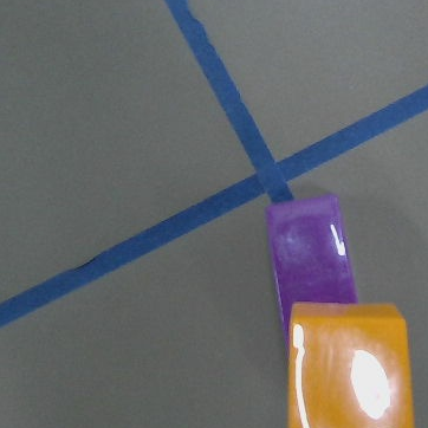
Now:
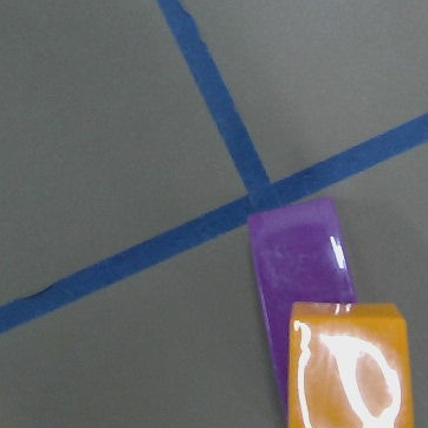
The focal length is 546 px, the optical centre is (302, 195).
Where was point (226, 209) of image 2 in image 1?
[239, 187]
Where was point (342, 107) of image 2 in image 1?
[333, 94]
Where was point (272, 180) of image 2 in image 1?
[276, 160]
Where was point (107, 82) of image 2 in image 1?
[131, 83]
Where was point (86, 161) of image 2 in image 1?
[118, 151]
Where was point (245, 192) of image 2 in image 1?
[254, 171]
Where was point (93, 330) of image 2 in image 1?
[132, 293]
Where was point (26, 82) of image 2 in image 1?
[62, 86]
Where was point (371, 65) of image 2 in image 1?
[356, 57]
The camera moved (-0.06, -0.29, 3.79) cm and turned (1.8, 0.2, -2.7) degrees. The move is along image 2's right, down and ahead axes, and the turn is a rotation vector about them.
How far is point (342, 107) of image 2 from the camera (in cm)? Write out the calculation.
In image 1: (333, 94)
Lens distortion: small
Corrected for the turn = (333, 94) rotated by (-1.8, -0.2, 2.7) degrees = (335, 113)
Disparity in x = 335 - 342 = -7 px, too small to triangulate
Depth by eye ~ 21.2 cm
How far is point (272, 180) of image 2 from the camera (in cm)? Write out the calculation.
In image 1: (276, 160)
Lens distortion: small
Corrected for the turn = (276, 160) rotated by (-1.8, -0.2, 2.7) degrees = (275, 176)
Disparity in y = 176 - 180 = -4 px, too small to triangulate
Depth by eye ~ 21.2 cm
